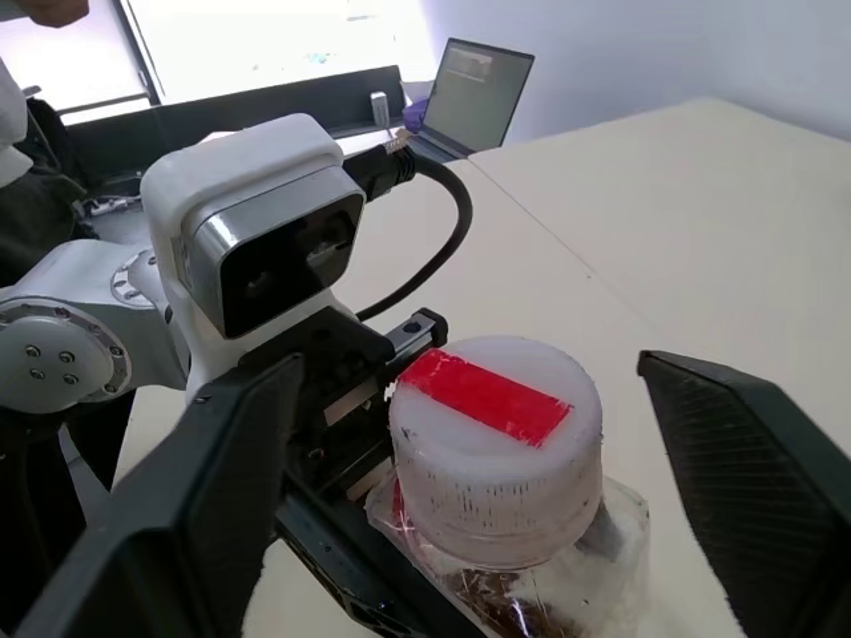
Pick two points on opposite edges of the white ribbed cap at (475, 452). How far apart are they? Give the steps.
Actual size ≈ 3.6 cm
Opposite edges: (396, 452), (600, 452)
Apparent size = 600 − 396 = 204 px
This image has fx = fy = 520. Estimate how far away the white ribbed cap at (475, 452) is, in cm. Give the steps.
Distance from the camera = focal length × actual size / apparent size = 520 × 3.6 / 204 = 9.2 cm
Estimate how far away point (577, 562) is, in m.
0.100
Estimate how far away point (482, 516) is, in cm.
8.7
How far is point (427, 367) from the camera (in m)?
0.104
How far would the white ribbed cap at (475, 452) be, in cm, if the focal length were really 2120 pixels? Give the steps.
Distance from the camera = focal length × actual size / apparent size = 2120 × 3.6 / 204 = 37.4 cm
